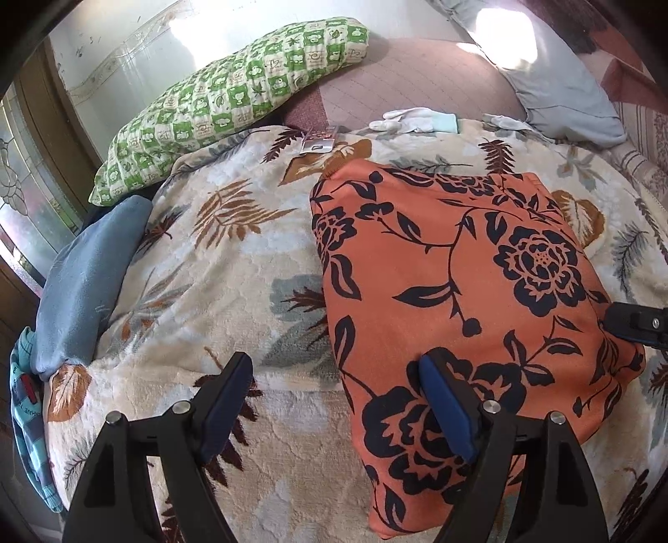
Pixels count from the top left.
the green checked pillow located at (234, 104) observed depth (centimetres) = 34
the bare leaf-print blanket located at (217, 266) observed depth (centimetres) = 26
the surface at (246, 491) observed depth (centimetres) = 12
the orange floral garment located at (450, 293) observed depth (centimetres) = 13
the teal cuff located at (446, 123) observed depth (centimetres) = 38
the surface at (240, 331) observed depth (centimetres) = 21
